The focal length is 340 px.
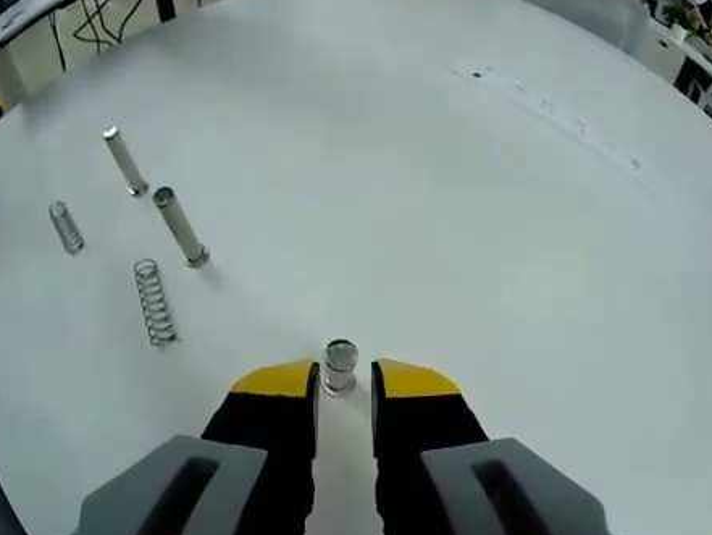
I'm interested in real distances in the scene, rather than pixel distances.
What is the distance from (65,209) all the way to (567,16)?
1.146m

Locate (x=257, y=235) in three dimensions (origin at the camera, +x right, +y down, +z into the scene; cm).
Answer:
(-6.2, -2.0, 20.9)

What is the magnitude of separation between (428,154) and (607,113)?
31.9 cm

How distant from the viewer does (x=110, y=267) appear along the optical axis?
0.186 metres

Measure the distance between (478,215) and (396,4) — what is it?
48.5cm

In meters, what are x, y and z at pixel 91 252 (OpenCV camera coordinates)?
(-0.185, -0.002, 0.189)

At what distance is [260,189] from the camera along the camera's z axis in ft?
0.745

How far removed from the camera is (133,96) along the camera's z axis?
287 mm

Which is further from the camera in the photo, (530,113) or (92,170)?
(530,113)

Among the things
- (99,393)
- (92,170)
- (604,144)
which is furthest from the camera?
(604,144)

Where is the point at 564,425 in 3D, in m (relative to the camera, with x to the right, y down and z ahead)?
(0.120, 0.097, 0.156)

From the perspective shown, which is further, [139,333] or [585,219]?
[585,219]

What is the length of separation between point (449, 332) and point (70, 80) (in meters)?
0.577

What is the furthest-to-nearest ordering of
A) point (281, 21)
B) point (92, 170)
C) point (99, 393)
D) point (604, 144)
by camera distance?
point (281, 21), point (604, 144), point (92, 170), point (99, 393)

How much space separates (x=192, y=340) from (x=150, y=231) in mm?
87

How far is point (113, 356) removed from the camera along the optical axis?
0.158 meters

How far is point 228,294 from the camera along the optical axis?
0.612 ft

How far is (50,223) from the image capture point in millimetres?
196

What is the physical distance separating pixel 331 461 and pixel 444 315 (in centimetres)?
9.9

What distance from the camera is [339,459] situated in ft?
0.484

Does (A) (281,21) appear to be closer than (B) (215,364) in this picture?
No

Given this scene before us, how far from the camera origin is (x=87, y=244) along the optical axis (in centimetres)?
19.2

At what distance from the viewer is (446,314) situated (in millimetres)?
191
